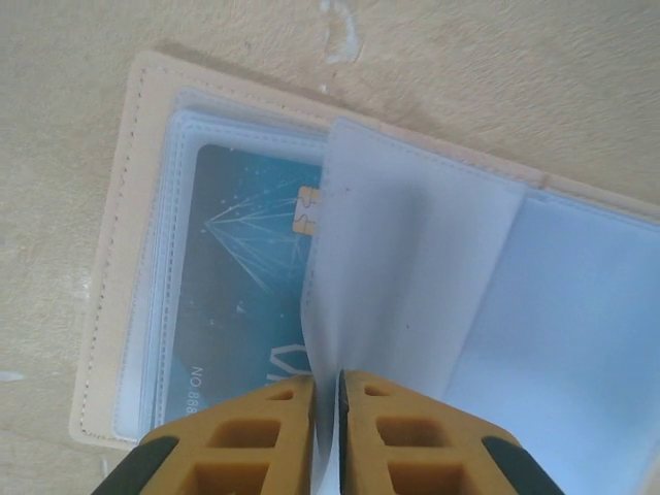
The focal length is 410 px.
Prompt: How far from the camera would you say the spot at pixel (x=175, y=182) is (cm)? Digits only.
Response: 10.0

Prompt: Estimate how far from the lens the spot at pixel (x=328, y=186) is. Answer in cm. Digits only.
Response: 10.3

Prompt: What distance separates the spot at pixel (x=566, y=278) from the camera (cm)? Digits only.
Response: 10.6

